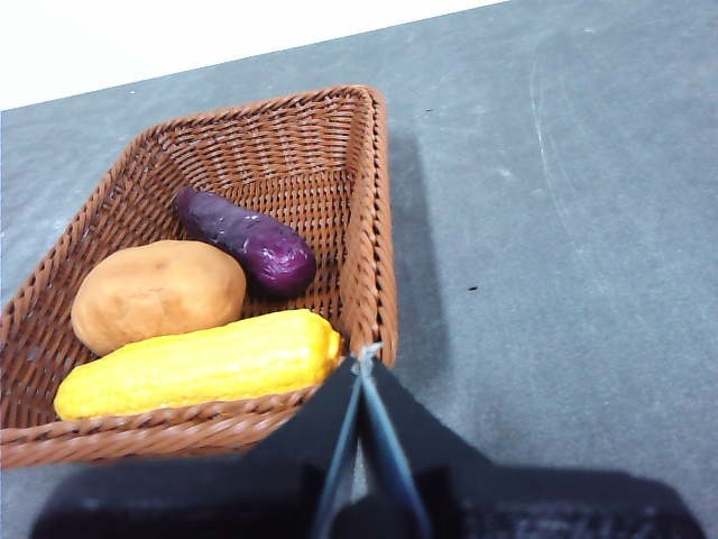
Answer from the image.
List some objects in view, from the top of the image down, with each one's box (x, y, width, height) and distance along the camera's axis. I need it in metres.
- brown wicker basket: [0, 85, 397, 382]; 0.400 m
- purple eggplant: [174, 186, 142, 112]; 0.269 m
- brown potato: [71, 240, 175, 115]; 0.235 m
- yellow corn cob: [54, 310, 286, 110]; 0.213 m

